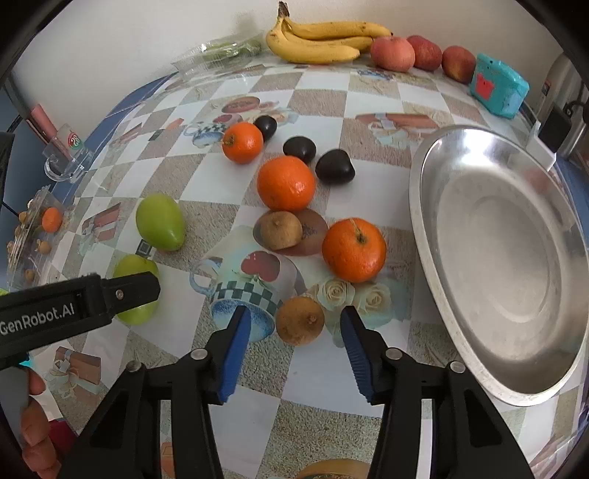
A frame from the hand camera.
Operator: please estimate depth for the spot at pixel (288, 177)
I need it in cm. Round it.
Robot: about 13 cm
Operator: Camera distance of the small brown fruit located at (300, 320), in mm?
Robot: about 110 mm
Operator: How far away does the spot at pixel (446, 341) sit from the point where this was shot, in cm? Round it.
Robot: about 11 cm
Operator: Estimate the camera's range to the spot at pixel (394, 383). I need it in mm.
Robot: about 63 mm
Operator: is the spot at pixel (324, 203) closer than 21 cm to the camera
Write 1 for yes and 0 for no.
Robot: 1
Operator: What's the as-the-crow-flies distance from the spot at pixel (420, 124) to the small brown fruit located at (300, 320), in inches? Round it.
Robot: about 9 in
